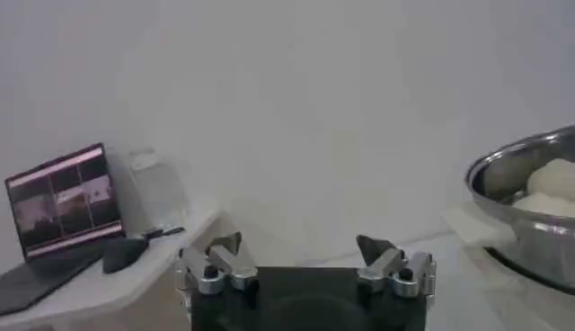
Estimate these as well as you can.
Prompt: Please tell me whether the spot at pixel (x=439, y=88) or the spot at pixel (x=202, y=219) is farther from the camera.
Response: the spot at pixel (x=202, y=219)

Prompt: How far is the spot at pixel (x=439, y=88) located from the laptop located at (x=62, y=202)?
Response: 99.1 cm

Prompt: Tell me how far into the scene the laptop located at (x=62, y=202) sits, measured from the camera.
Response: 81.1 cm

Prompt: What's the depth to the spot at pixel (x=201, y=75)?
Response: 70.2 cm

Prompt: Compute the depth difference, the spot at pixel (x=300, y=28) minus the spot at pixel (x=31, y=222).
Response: -20.7 cm

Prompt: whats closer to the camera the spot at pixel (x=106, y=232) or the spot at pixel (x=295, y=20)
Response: the spot at pixel (x=295, y=20)

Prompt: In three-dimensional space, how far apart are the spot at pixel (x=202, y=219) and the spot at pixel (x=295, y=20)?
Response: 50.1 cm

